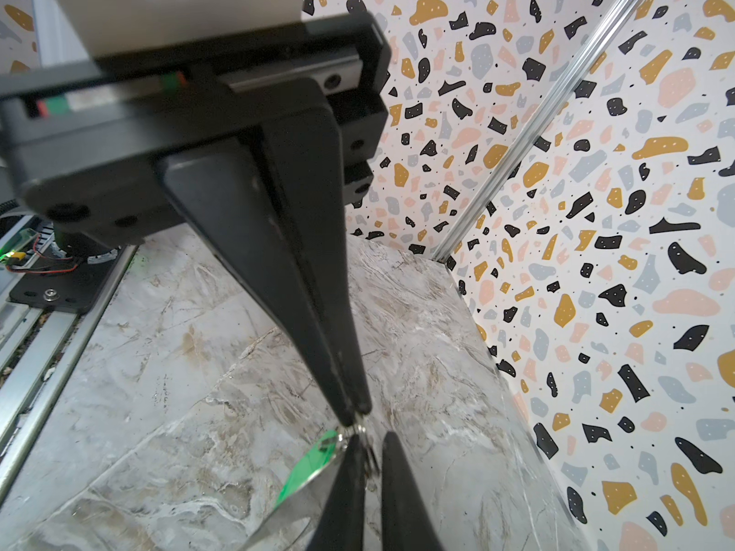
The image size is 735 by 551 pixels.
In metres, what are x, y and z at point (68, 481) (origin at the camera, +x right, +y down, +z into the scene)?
(-0.264, 0.171, 0.281)

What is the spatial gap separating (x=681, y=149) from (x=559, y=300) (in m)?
0.309

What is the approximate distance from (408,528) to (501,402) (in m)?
0.655

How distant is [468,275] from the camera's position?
2.876 ft

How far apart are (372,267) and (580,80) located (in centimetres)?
62.4

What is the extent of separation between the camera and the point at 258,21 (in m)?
0.082

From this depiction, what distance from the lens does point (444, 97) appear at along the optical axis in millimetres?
699

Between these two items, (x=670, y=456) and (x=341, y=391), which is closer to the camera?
(x=341, y=391)

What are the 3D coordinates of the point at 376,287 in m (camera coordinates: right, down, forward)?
(0.021, 0.025, 0.691)

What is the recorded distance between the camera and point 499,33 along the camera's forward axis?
2.097 feet

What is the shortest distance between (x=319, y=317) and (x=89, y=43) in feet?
0.256

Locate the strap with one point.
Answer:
[310,464]

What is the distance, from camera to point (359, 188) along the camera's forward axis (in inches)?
5.51

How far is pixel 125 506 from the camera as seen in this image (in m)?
0.287

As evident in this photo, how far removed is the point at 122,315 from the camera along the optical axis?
0.399 metres

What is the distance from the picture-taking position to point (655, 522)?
0.447m

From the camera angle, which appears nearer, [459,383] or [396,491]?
[396,491]

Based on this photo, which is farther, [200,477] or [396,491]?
[200,477]
